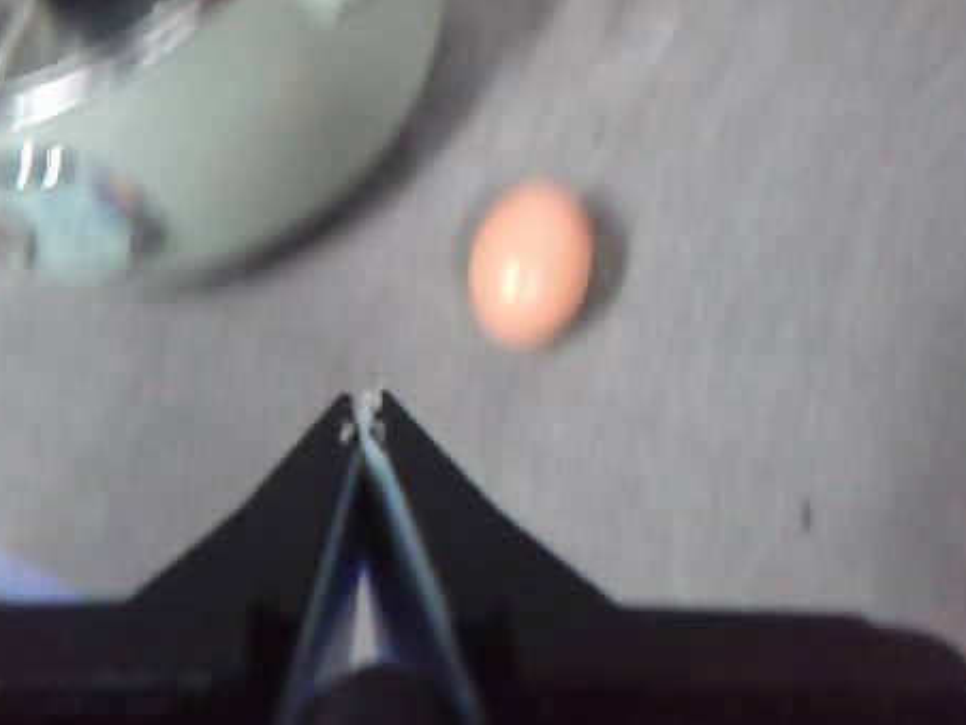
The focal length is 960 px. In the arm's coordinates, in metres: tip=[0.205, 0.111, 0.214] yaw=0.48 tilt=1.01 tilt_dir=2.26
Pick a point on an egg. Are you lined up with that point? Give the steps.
Egg: pixel (531, 261)
Spot straight below the gripper: (567, 688)
Offset right in the picture ≈ 0.007 m, ignoring height (the point only appears left of the landing spot because of the viewpoint)
Offset up in the picture ≈ 0.127 m
Picture right, in the arm's axes = (cos(yaw), sin(yaw)) = (cos(0.48), sin(0.48)) = (0.887, 0.462)
Picture up, in the arm's axes = (-sin(yaw), cos(yaw)) = (-0.462, 0.887)
Move = offset right × picture right + offset up × picture up = 0.007 × (0.887, 0.462) + 0.127 × (-0.462, 0.887) = (-0.052, 0.116) m
Goal = tip + move = (0.205, 0.111) + (-0.052, 0.116) = (0.153, 0.227) m
Length of the move = √((-0.052)² + 0.116²) = 0.127 m
Lined up (within 0.02 m)? 0.127 ≥ 0.02, so no
